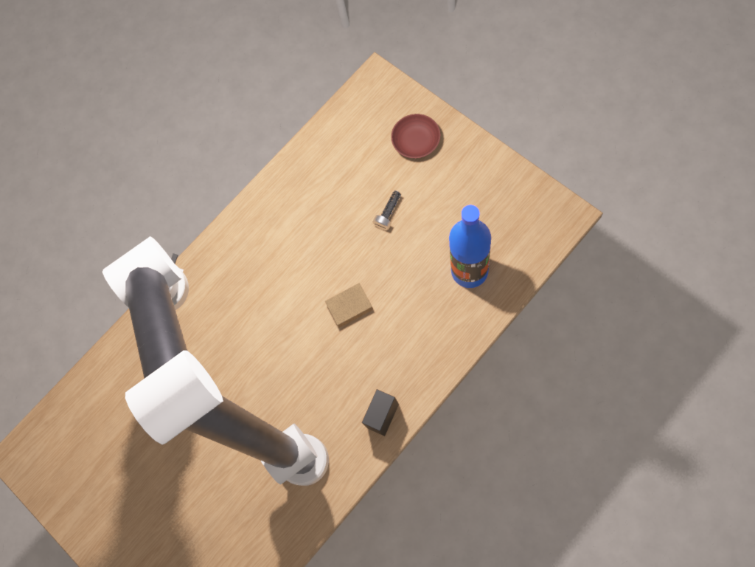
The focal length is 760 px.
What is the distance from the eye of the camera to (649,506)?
6.988 feet

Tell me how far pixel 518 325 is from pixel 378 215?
0.911 metres

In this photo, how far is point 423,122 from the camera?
1.649 m

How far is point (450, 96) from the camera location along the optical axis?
258.9 centimetres

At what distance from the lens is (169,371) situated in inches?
32.68

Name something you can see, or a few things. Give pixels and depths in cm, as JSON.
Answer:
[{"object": "box", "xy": [380, 413], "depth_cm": 139.3}, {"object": "bolt", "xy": [387, 212], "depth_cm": 157.9}]

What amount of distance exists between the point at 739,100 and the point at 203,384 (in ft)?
7.382

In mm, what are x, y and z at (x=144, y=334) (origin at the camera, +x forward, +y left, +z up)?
(911, 279, -62)

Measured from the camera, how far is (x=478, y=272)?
1453 mm

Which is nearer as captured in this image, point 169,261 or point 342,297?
point 169,261

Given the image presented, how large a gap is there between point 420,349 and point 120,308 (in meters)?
1.351

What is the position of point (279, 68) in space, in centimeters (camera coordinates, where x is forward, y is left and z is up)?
(270.0, 35.1, 76.6)

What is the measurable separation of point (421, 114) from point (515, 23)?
1204 millimetres

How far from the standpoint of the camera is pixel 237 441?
1.019 meters

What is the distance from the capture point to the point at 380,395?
4.602 feet

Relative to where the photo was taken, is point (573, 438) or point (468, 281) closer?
point (468, 281)

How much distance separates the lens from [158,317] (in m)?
0.931
